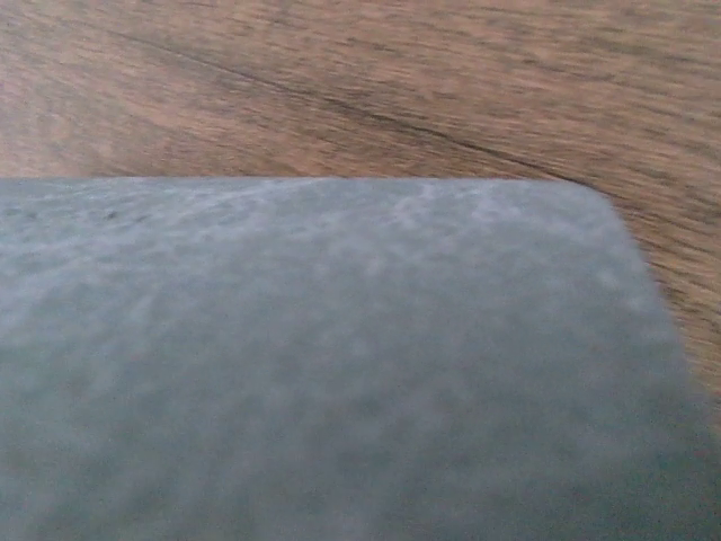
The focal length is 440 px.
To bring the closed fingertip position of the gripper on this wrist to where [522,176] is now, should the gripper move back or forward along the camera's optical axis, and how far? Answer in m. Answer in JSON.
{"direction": "back", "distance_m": 0.018}

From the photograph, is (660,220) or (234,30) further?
(234,30)

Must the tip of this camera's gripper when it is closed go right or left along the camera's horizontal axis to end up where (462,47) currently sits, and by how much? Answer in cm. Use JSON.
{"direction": "right", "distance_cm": 1.7}

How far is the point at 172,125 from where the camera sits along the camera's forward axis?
0.11 metres

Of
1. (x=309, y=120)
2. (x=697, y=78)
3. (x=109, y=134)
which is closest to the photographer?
(x=697, y=78)

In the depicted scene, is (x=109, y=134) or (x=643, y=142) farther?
(x=109, y=134)

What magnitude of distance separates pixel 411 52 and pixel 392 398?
3.16 inches

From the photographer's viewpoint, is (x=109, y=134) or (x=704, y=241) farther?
(x=109, y=134)

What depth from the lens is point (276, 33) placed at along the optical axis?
9.0 cm

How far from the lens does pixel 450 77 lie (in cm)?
7.8

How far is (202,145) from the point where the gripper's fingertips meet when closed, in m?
0.08

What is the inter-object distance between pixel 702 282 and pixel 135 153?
126 millimetres

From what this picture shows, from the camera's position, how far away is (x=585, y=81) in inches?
2.75

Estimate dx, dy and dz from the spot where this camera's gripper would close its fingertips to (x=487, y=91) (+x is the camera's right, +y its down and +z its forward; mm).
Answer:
(21, -66, -19)

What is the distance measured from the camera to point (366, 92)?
85 mm

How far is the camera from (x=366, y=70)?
8.4 centimetres

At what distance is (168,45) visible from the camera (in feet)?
0.34

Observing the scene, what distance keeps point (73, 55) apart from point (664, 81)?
13.5 centimetres

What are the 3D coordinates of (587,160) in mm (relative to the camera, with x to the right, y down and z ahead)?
(38, -18, 72)

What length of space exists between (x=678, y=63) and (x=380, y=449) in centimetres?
7.9

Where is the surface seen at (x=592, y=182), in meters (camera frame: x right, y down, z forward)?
(0.039, -0.015, 0.073)

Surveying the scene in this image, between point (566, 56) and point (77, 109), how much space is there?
0.12 metres

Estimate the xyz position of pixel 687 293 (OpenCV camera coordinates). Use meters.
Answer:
(0.053, 0.004, 0.070)

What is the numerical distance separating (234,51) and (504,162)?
0.206ft

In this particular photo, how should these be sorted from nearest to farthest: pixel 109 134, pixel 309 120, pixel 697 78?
1. pixel 697 78
2. pixel 309 120
3. pixel 109 134

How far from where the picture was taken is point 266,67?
93 mm

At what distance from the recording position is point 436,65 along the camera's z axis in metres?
0.08
